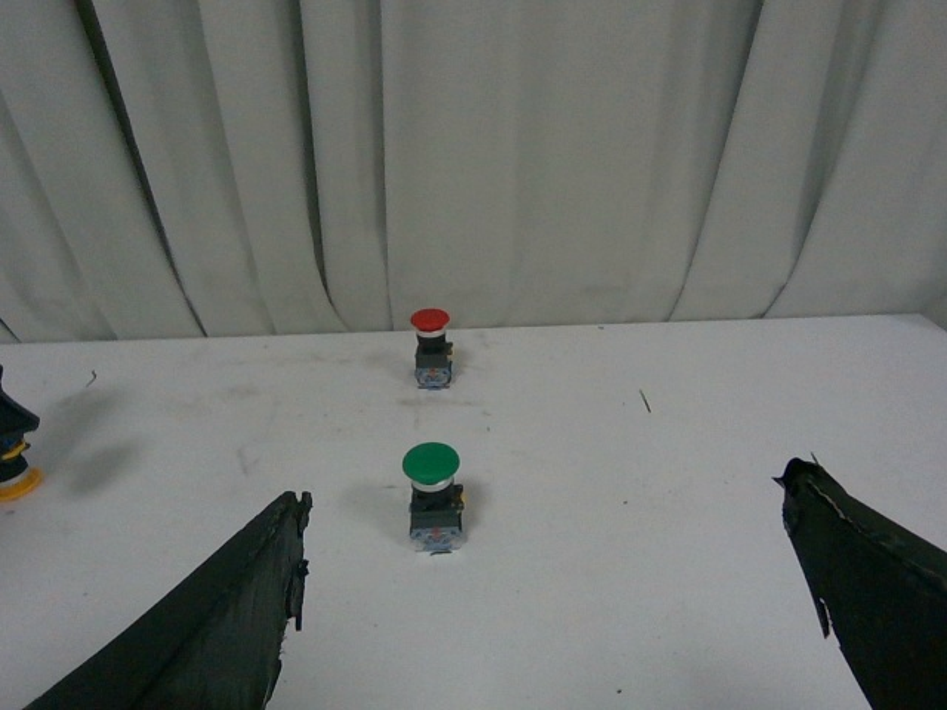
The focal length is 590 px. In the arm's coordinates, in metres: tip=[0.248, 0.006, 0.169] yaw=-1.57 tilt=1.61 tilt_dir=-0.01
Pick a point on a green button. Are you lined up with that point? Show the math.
Green button: at (431, 496)
Spot straight below the gripper: below the picture
Offset right in the picture: about -0.042 m
Offset up in the picture: about 0.228 m
Picture right, in the arm's axes = (cos(yaw), sin(yaw)) = (cos(-1.57), sin(-1.57)) = (0.001, -1.000)
Picture up, in the arm's axes = (-sin(yaw), cos(yaw)) = (1.000, 0.001)
Move = offset right * picture right + offset up * picture up = -0.042 * (0.001, -1.000) + 0.228 * (1.000, 0.001) = (0.228, 0.042) m
Goal = tip + move = (0.248, 0.006) + (0.228, 0.042) = (0.476, 0.048) m
Length of the move = sqrt(0.228^2 + 0.042^2) = 0.232 m
Lined up (within 0.02 m)? 0.232 >= 0.02, so no
